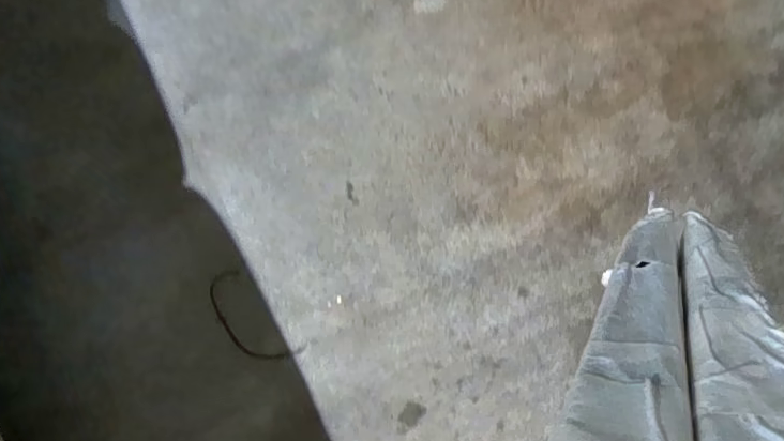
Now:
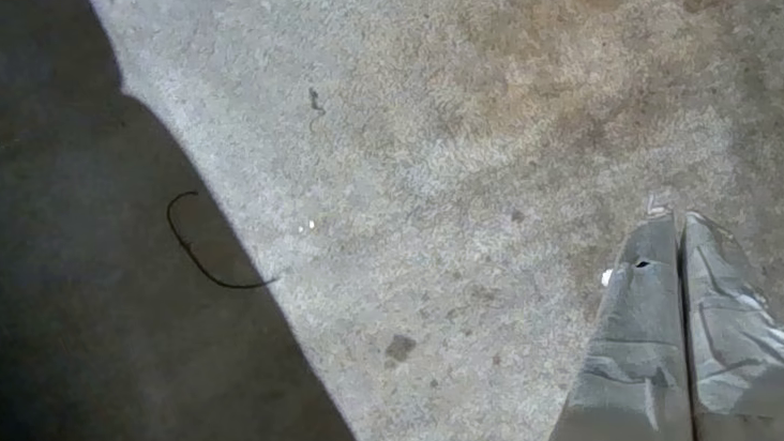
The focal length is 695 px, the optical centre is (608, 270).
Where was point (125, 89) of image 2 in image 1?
[187, 182]
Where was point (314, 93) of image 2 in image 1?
[350, 186]
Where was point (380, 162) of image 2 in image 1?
[404, 245]
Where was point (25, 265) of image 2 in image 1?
[73, 338]
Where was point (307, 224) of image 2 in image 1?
[335, 299]
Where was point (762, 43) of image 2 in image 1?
[733, 145]
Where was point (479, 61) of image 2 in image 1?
[494, 160]
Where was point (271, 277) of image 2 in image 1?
[298, 348]
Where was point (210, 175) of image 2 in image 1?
[252, 256]
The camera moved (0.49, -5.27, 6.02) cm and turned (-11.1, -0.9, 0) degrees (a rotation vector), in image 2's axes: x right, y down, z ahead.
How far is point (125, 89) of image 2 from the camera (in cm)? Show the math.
In image 1: (187, 182)
Lens distortion: small
With the camera's turn undone = (187, 182) rotated by (11.1, 0.9, 0) degrees = (183, 41)
Disparity in x = 183 − 125 = 58 px
Pixels from centre = 183 − 608 = -425 px
Depth = (focal length × move right − pixels from centre × move ahead) ÷ disparity = (695 × 0.49 − (-425) × 6.02) ÷ 58 = (340.55 − (-2558.5)) ÷ 58 = 2899.05 ÷ 58 = 50.0 cm
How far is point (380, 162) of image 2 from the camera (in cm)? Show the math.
In image 1: (404, 245)
Lens distortion: small
With the camera's turn undone = (404, 245) rotated by (11.1, 0.9, 0) degrees = (411, 108)
Disparity in y = 108 − 162 = -54 px
Pixels from centre = 108 − 270 = -162 px
Depth = (focal length × move down − pixels from centre × move ahead) ÷ disparity = (695 × (-5.27) − (-162) × 6.02) ÷ (-54) = (-3662.65 − (-975.24)) ÷ (-54) = -2687.41 ÷ (-54) = 49.8 cm
